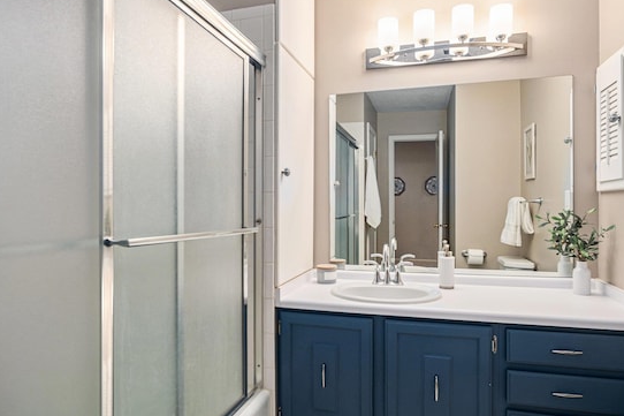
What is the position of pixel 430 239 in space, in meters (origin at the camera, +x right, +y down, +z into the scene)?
(0.68, 0.18, 2.42)

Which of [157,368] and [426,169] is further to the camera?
[426,169]

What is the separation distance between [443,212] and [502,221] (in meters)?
0.31

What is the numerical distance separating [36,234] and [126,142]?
0.36 metres

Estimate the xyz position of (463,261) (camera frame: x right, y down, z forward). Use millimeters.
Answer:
(842, 295, 2343)

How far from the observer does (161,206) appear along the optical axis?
50.5 inches

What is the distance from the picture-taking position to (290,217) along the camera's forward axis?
6.98 ft

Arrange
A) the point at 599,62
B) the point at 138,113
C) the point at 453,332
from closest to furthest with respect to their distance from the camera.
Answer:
the point at 138,113
the point at 453,332
the point at 599,62

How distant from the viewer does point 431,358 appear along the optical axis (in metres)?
1.76

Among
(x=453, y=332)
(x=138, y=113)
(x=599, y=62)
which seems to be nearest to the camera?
(x=138, y=113)

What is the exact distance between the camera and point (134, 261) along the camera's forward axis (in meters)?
1.17

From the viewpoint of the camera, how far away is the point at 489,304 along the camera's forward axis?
6.02 feet

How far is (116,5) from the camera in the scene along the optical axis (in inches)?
43.1

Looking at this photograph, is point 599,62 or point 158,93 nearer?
point 158,93

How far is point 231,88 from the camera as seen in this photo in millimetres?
1741

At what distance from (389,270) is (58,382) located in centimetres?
166

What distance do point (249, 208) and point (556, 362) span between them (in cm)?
140

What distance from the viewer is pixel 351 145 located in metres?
2.52

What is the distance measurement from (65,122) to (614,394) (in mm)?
2002

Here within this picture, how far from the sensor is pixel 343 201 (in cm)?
252

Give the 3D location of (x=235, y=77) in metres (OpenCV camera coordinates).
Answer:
(-0.32, -0.55, 1.76)

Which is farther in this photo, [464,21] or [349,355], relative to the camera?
[464,21]

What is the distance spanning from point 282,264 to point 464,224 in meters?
1.07
